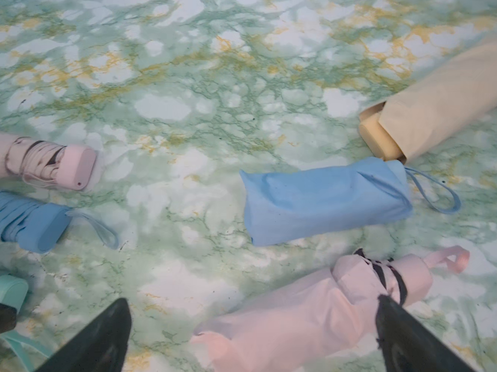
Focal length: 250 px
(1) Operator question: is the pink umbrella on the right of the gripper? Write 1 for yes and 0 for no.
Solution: 0
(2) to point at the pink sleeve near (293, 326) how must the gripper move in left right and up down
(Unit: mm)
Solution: Needs 37 mm to the right and 109 mm down to point at the pink sleeve near (293, 326).
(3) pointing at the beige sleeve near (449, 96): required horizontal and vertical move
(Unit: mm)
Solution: The offset is 217 mm to the right and 32 mm up.
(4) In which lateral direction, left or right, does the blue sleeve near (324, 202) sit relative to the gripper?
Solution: I'm going with right.
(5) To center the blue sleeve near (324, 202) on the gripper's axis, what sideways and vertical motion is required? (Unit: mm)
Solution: To center the blue sleeve near (324, 202) on the tool axis, the gripper moves 73 mm to the right and 46 mm down.
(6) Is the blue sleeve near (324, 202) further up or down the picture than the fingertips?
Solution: In the picture, the blue sleeve near (324, 202) appears further up.
